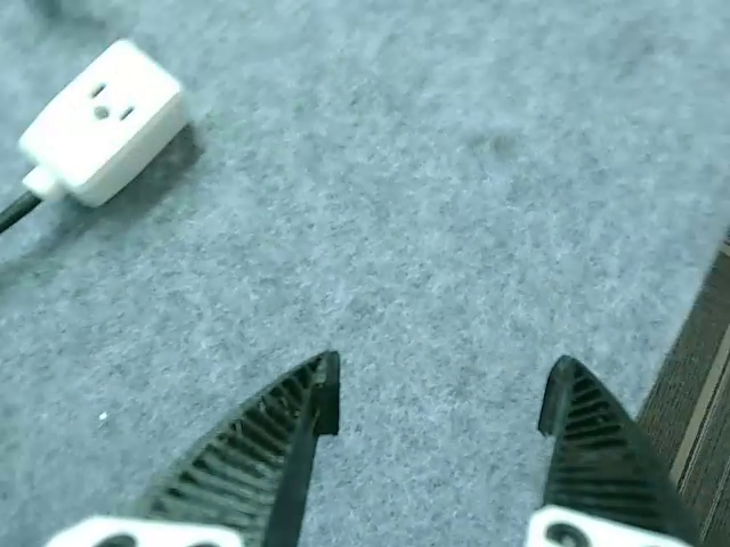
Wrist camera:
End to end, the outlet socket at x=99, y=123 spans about 2.2 in.
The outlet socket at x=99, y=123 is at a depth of 6.4 in.
